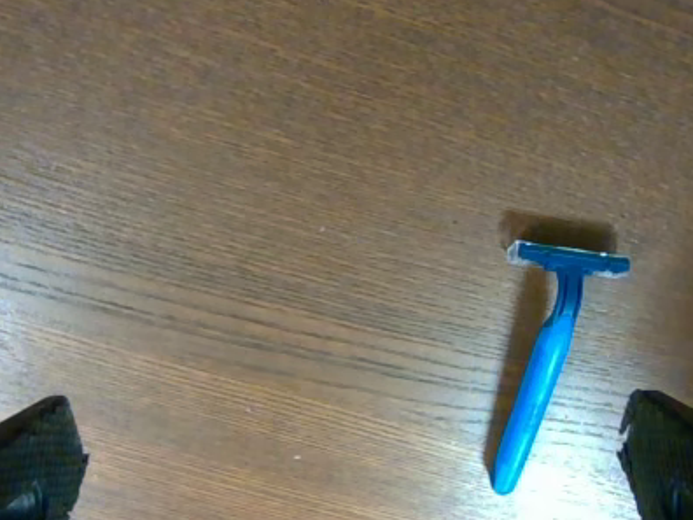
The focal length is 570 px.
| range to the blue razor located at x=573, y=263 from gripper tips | 13.6 cm. |
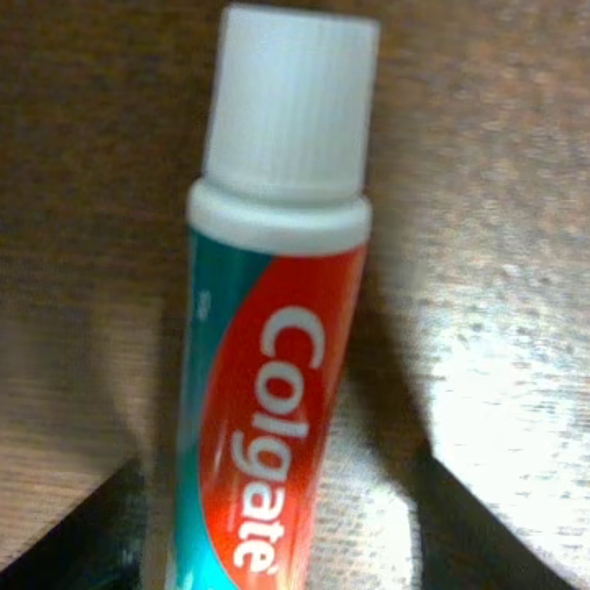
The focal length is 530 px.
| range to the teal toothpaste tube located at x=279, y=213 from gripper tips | 5.8 cm. |
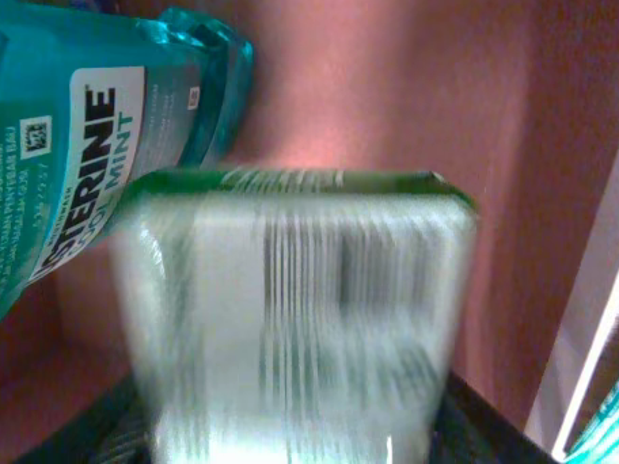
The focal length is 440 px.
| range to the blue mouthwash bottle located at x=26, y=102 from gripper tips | 7.0 cm. |
